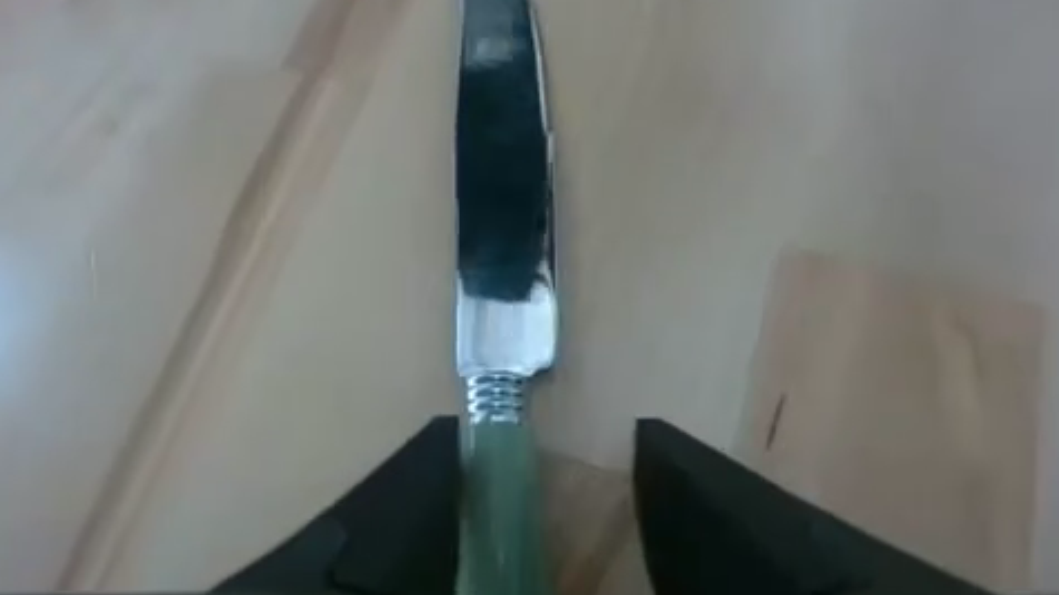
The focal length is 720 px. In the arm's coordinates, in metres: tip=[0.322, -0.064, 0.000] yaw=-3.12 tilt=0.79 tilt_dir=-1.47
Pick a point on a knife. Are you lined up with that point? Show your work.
Knife: pixel (504, 337)
Where the gripper would land, going straight down: (549, 462)
Gap right in the picture: about -0.007 m
Gap up in the picture: about 0.019 m
Picture right, in the arm's axes = (cos(yaw), sin(yaw)) = (cos(-3.12), sin(-3.12)) = (-1.000, -0.022)
Picture up, in the arm's axes = (-sin(yaw), cos(yaw)) = (0.022, -1.000)
Move = gap right * picture right + gap up * picture up = -0.007 * (-1.000, -0.022) + 0.019 * (0.022, -1.000) = (0.007, -0.019) m
Target = tip + move = (0.322, -0.064) + (0.007, -0.019) = (0.329, -0.083) m
Distance to move = sqrt(0.007^2 + (-0.019)^2) = 0.02025 m
Lined up (within 0.02 m)? 0.02025 >= 0.02, so no
